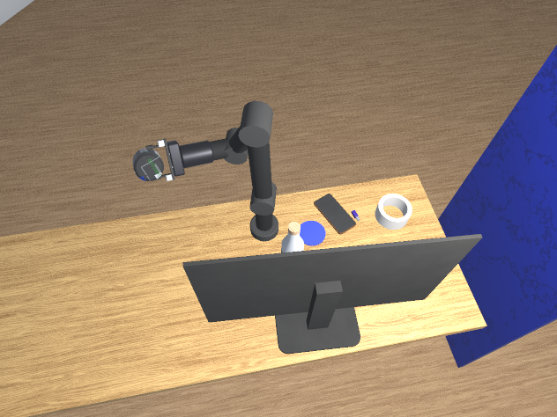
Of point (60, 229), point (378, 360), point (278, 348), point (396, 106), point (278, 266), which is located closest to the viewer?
point (278, 266)

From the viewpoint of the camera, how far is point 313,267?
798mm

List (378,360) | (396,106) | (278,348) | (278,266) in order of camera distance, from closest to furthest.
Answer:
(278,266), (278,348), (378,360), (396,106)

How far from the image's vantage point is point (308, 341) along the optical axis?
3.488 feet

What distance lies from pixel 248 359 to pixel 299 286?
30.6cm

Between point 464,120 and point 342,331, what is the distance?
6.488ft

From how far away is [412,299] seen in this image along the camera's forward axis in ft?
3.429

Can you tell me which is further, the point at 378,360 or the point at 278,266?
the point at 378,360

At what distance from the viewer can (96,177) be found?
227.6cm

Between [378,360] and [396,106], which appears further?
[396,106]

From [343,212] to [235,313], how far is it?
491mm

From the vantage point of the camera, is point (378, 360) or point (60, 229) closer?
point (60, 229)

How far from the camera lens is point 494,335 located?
1452 mm

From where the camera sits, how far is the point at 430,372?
174.6 centimetres

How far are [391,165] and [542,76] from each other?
1.284 metres

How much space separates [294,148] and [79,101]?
1.417 m

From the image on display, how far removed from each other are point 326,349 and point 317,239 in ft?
1.061

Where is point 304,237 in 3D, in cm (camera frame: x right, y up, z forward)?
(7.9, -9.0, 123.3)

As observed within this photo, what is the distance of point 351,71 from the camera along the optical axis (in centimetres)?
277.5

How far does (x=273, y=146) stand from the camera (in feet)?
7.911

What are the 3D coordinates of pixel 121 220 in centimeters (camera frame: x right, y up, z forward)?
(-48.9, -3.7, 126.3)

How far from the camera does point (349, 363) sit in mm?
1761

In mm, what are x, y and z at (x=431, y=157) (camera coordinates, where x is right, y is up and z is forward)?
(899, 298, 2379)
